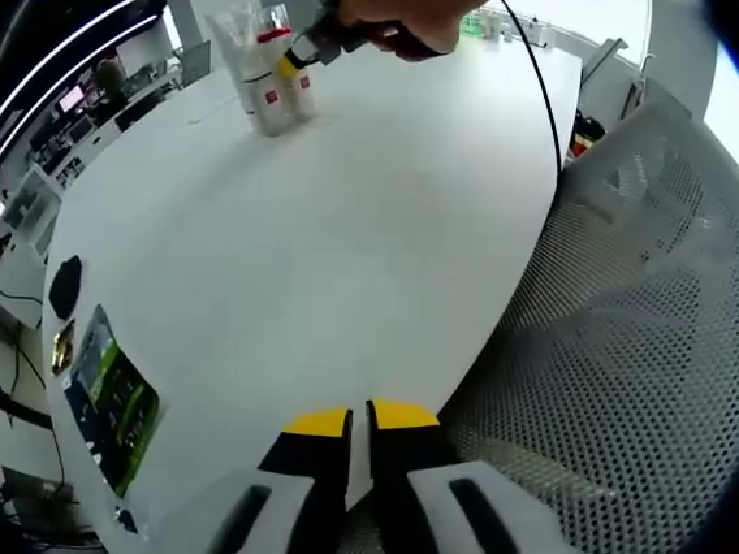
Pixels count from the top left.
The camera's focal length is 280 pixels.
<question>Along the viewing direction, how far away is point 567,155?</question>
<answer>approximately 25.5 centimetres</answer>
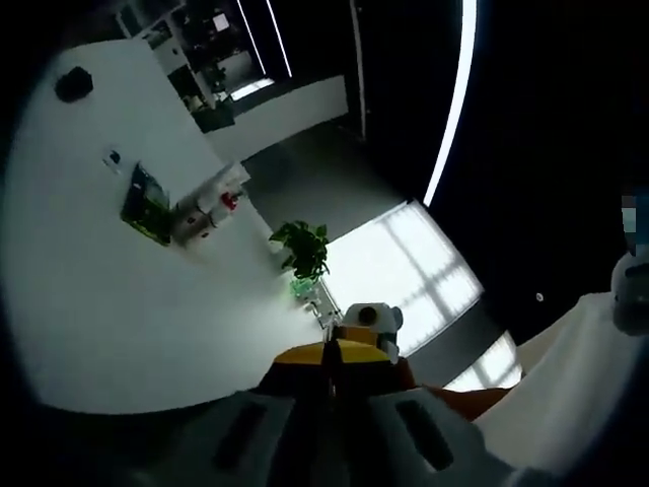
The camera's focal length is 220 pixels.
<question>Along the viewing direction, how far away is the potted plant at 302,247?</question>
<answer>approximately 123.2 centimetres</answer>
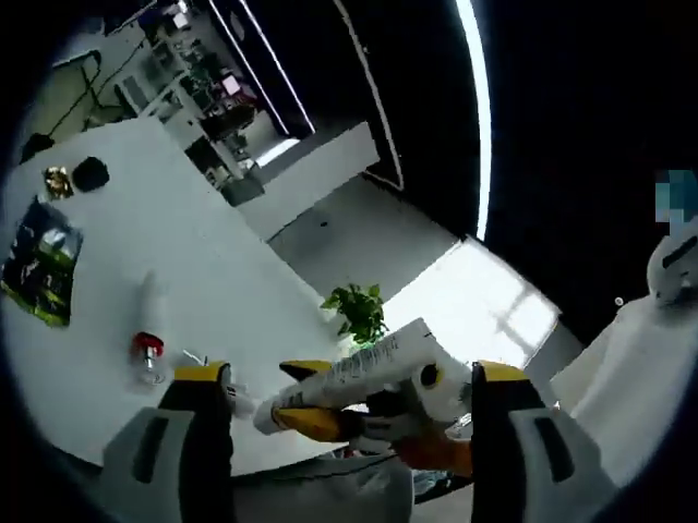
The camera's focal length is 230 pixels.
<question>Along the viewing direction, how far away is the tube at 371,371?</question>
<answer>approximately 14.8 centimetres</answer>
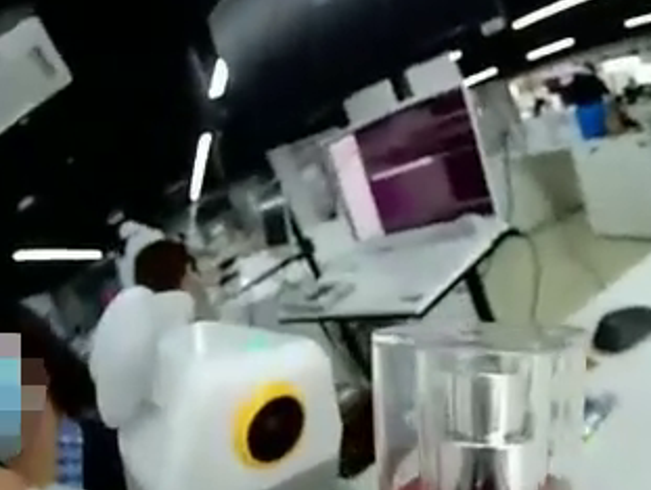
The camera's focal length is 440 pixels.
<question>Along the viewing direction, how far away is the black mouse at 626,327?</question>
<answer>approximately 43.4 centimetres</answer>
